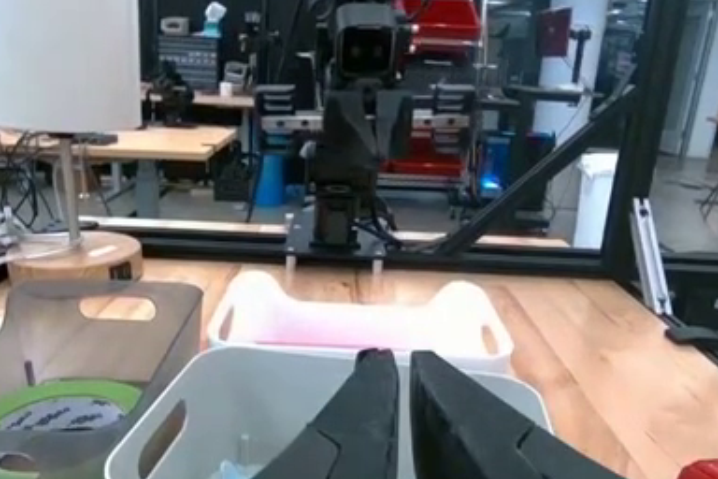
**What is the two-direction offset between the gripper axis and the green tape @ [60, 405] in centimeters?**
left 19.9 cm / down 15.5 cm

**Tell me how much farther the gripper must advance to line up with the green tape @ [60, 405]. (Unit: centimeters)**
24.1 cm

